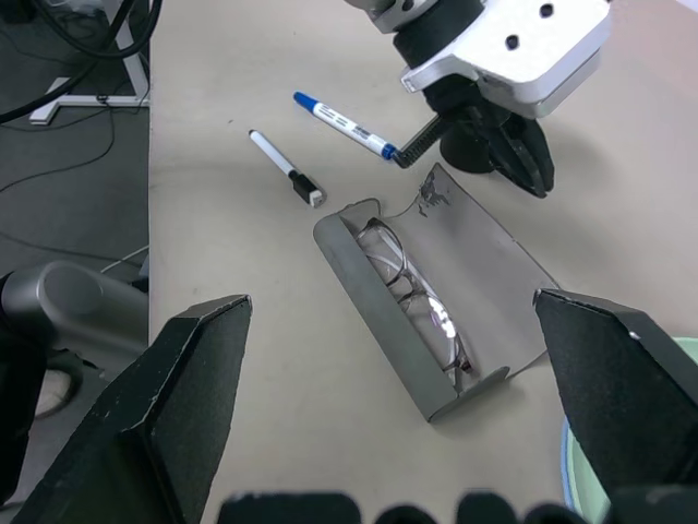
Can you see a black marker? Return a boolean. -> True
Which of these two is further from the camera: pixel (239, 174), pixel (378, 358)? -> Pixel (239, 174).
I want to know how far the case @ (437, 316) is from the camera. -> ~27.8 centimetres.
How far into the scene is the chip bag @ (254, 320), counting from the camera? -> No chip bag visible.
